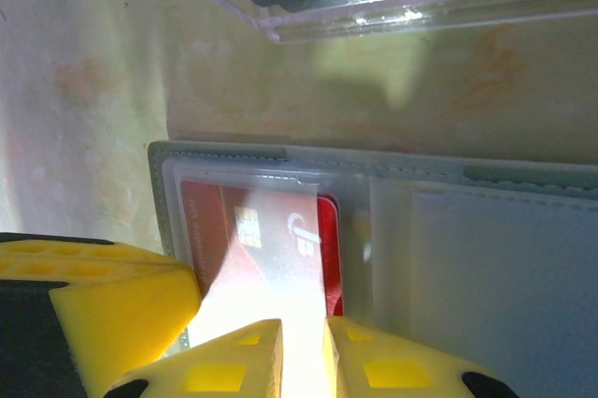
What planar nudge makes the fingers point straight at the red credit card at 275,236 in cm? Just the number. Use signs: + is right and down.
-0.7, -2.1
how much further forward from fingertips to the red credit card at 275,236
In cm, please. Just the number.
1.2
